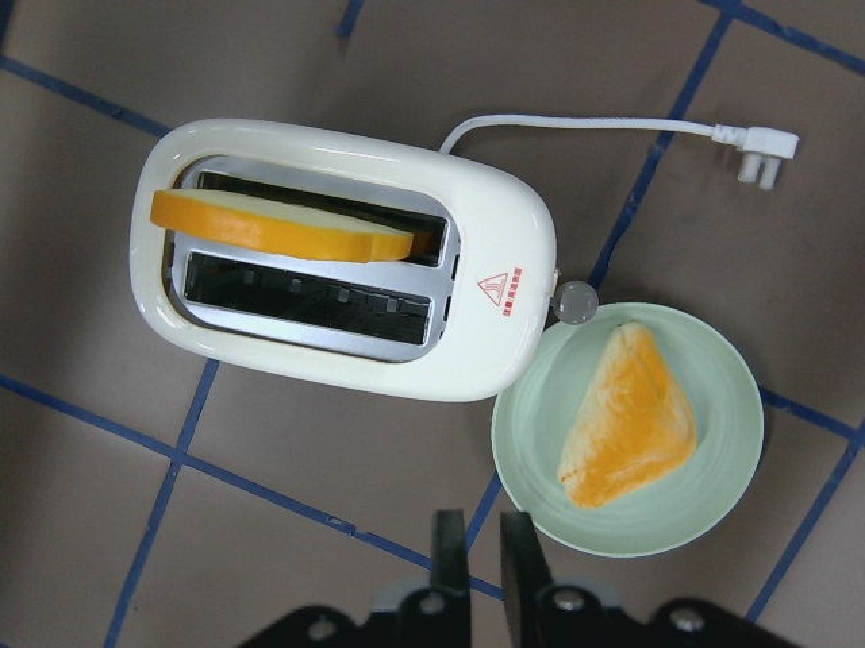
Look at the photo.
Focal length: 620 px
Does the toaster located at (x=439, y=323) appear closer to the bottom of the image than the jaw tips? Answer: no
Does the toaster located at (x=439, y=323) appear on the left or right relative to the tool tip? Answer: left
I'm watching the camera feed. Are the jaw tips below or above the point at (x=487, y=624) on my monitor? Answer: above
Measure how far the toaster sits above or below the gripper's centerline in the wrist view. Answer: 4.4cm up
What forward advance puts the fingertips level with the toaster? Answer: 16.8cm
